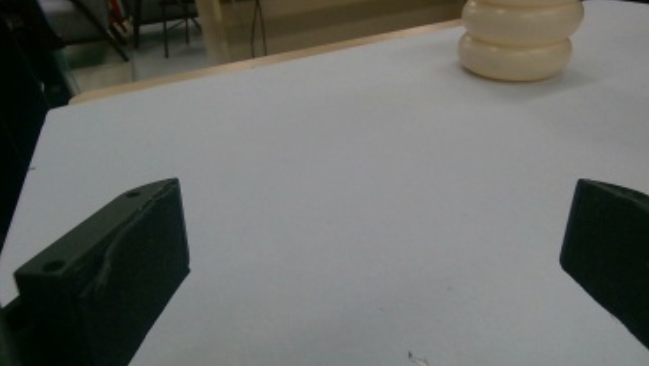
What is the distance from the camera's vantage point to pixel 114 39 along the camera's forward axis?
304.7cm

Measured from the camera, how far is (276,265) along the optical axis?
189mm

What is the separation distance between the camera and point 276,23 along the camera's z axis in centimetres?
155.2

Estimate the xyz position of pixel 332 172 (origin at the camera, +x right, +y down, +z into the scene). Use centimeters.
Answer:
(0.5, -0.7, 25.3)

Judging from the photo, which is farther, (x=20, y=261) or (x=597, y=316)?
(x=20, y=261)

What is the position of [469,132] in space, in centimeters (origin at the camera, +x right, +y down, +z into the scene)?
(10.9, -3.8, 28.5)

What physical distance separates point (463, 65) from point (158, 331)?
349 millimetres

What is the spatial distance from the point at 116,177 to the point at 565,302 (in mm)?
277

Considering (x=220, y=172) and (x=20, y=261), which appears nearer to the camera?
(x=20, y=261)

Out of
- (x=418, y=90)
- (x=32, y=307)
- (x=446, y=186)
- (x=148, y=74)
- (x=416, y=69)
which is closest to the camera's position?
(x=32, y=307)

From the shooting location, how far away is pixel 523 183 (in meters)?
0.229

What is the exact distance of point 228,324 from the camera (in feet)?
0.533

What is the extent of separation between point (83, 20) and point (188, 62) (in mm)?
803

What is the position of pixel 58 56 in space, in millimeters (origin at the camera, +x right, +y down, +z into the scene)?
(-877, -418, 1271)

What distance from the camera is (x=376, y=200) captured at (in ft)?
0.738

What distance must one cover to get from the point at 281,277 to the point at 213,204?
0.256 ft

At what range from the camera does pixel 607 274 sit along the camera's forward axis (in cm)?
8.1

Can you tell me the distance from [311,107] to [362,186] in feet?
0.422

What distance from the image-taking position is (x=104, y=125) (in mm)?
341

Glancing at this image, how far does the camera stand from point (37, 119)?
120.0 cm

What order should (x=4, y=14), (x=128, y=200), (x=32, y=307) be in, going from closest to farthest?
(x=32, y=307)
(x=128, y=200)
(x=4, y=14)

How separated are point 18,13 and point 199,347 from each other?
144.5 cm

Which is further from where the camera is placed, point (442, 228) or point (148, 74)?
point (148, 74)
